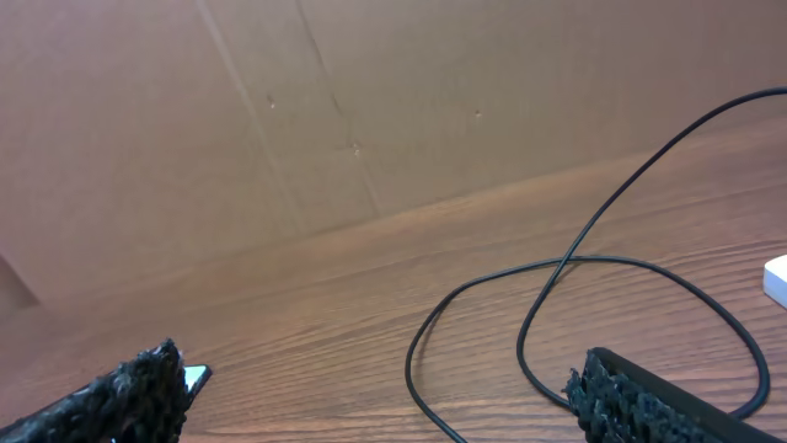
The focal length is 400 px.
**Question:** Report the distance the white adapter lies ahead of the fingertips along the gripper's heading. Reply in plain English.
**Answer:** For the fingertips to be even with the white adapter, the arm must advance 0.167 m.

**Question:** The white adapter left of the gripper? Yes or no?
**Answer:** no

